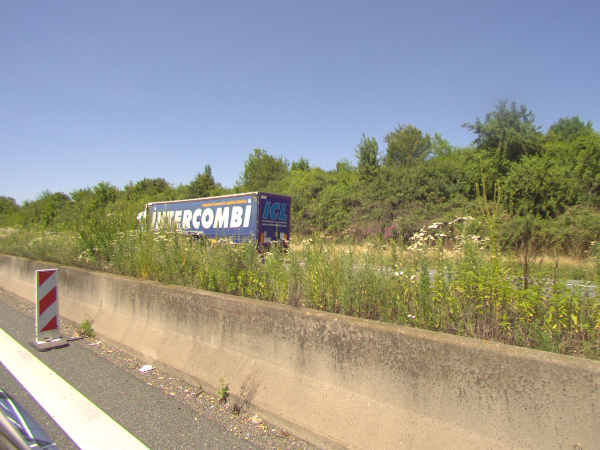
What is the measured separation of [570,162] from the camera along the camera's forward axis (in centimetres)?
2316

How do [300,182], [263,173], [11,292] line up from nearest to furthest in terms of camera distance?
[11,292] → [300,182] → [263,173]

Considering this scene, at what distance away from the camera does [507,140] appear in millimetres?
24497

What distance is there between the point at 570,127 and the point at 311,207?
22782 mm

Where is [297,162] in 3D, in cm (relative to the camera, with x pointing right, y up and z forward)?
(-26, 801, 5017)

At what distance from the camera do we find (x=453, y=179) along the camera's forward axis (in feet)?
92.6

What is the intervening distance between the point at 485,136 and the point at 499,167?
10.6ft

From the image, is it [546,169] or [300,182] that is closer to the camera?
[546,169]

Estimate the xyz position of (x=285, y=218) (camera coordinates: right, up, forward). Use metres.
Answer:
(-0.77, 0.35, 20.17)

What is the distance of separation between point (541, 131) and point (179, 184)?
4964cm

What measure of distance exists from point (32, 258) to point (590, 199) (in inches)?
1017

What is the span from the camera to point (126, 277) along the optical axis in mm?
5779

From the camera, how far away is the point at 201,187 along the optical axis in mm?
52013

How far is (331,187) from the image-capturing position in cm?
3463

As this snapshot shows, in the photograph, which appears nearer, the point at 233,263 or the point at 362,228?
the point at 233,263

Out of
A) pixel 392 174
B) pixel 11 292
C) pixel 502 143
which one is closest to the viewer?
pixel 11 292

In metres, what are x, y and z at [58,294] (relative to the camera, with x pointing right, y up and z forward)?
(-4.28, -1.20, 7.07)

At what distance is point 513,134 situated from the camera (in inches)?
964

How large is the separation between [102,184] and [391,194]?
67.5 m

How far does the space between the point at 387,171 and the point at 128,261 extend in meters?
27.6

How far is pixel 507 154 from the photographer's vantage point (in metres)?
24.9

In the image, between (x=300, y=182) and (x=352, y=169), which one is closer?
(x=352, y=169)

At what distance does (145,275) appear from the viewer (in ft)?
18.9
